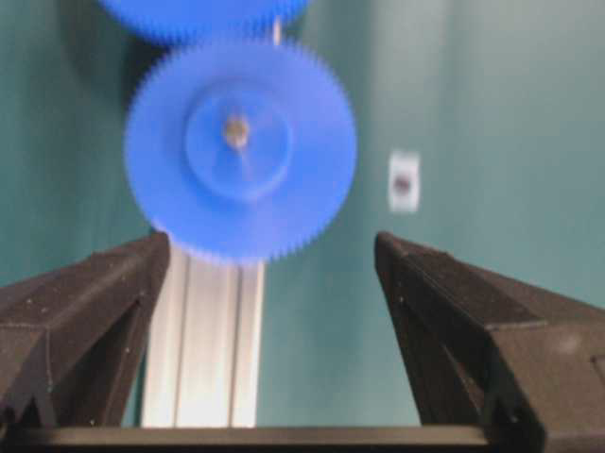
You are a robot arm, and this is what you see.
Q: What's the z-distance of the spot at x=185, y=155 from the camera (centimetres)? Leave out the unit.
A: 31.1
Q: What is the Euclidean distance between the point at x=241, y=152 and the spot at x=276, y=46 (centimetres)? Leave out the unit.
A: 6.4
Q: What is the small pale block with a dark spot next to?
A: It is to the right of a round disc, on the green surface.
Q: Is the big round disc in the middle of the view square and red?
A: No, it's round and blue.
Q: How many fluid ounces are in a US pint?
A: 16 fluid ounces
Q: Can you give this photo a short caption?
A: A blurry wrist-camera view of blue discs on a green surface, with dark gripper fingers at the bottom.
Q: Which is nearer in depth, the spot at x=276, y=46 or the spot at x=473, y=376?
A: spot at x=473, y=376
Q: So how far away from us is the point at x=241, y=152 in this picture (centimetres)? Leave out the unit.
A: 30.2
